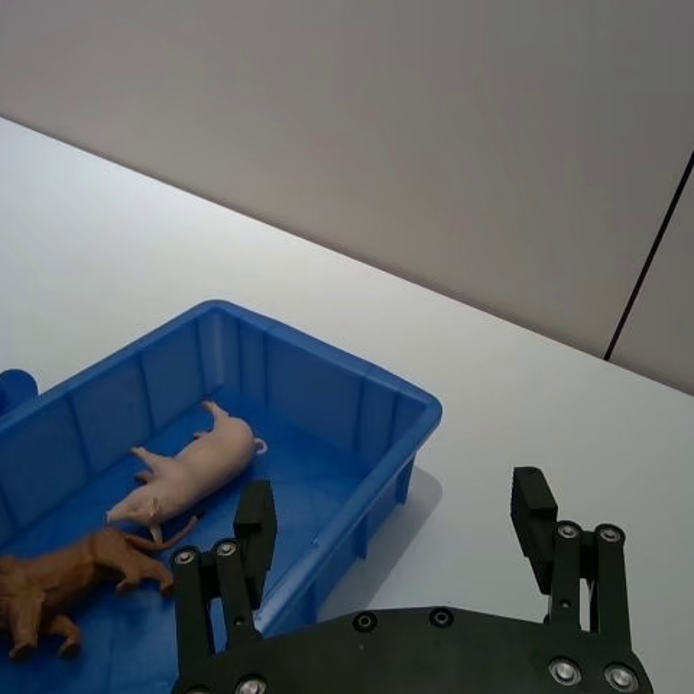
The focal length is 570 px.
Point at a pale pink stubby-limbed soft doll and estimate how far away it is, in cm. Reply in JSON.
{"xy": [181, 480], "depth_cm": 31.7}
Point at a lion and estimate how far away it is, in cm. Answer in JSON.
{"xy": [13, 596], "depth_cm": 24.8}
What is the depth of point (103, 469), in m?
0.343
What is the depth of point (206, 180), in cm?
67.1
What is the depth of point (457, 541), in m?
0.338
